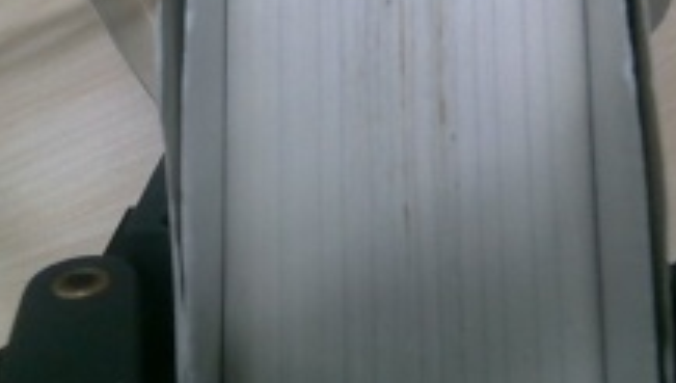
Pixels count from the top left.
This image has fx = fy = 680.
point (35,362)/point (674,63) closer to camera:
Point (35,362)
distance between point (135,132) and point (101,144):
1.6 cm
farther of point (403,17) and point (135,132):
Point (135,132)
